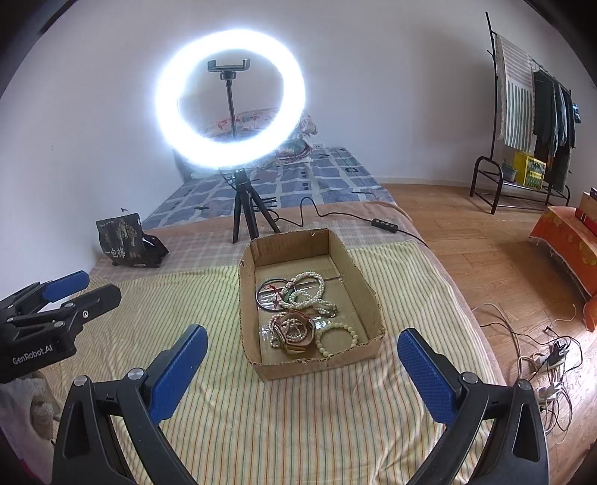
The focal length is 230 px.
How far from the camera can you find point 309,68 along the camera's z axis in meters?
1.183

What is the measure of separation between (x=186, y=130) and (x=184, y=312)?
33.5cm

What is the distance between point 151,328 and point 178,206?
2.244 feet

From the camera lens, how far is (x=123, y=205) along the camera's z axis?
69.7 centimetres

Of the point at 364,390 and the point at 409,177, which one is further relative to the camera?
the point at 409,177

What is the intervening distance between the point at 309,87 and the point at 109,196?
4.637ft

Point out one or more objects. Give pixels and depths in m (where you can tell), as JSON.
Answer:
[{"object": "pale green bead bracelet", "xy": [337, 335]}, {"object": "pearl necklace", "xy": [304, 290]}, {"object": "black tripod", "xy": [250, 211], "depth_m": 0.455}, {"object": "dark bangle", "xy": [267, 296]}, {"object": "shallow cardboard box", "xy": [358, 272], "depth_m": 0.340}]

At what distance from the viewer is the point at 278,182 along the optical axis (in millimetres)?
949

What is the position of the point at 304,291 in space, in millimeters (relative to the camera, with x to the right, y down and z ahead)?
(7, 54, 390)

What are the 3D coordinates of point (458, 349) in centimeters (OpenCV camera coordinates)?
(23.7, 13.5, 26.7)

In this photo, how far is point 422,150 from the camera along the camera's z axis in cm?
152.5

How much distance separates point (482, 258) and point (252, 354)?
118.1 cm

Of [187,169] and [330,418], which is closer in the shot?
[330,418]

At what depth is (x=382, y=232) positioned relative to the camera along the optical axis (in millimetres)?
531

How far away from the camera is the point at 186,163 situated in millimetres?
1093

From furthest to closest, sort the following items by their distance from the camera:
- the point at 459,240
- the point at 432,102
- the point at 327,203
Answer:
the point at 432,102, the point at 459,240, the point at 327,203

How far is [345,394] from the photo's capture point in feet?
0.818

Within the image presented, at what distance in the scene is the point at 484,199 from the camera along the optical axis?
1344 millimetres
